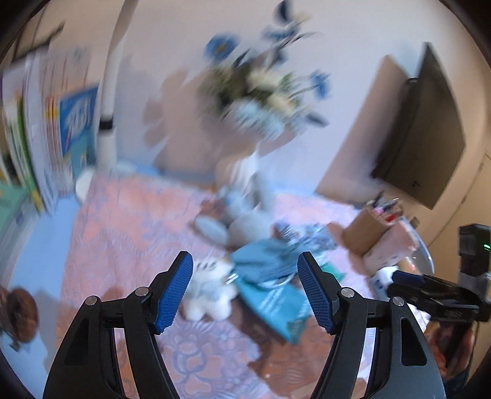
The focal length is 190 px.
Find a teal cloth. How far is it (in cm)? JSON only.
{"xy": [261, 261], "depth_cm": 24.4}
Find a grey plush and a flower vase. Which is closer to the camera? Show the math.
Grey plush: pixel (246, 220), depth ≈ 28.9 cm
Flower vase: pixel (234, 169), depth ≈ 35.9 cm
Compare the depths: 28.9 < 35.9
Closer: grey plush
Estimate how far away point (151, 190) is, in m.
0.341
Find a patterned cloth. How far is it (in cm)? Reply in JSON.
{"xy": [132, 227], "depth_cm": 26.3}
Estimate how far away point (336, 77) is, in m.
0.348
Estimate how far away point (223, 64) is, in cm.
28.9
